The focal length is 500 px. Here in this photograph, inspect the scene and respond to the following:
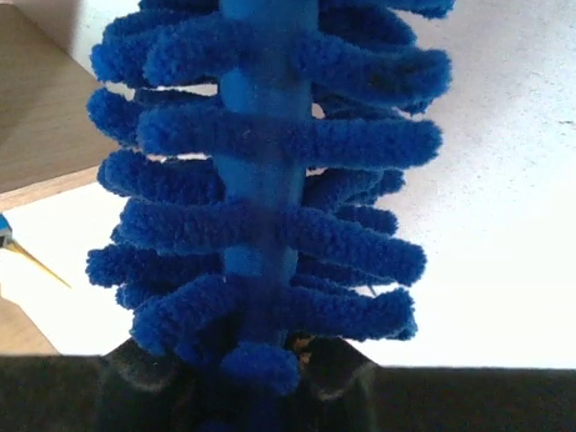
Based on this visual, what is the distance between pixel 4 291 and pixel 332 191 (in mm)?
421

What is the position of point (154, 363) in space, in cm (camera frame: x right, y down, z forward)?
(-2.1, 2.4, 7.8)

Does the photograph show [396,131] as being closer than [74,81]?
Yes

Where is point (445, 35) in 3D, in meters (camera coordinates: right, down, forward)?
(0.054, -0.062, 0.175)

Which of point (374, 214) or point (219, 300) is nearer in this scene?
point (219, 300)

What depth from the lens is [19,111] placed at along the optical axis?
22.2 centimetres

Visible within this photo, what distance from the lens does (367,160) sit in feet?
0.25

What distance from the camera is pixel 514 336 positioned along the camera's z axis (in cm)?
19.5

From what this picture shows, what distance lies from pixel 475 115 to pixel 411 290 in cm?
7.6

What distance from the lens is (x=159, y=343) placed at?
79mm

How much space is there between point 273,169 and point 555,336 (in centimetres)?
15.8

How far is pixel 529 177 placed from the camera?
6.91 inches

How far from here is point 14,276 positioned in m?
0.39

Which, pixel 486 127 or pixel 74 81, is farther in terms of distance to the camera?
pixel 74 81

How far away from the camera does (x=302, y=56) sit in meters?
0.07

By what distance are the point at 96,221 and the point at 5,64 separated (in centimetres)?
11.2

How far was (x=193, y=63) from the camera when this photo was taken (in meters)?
0.07
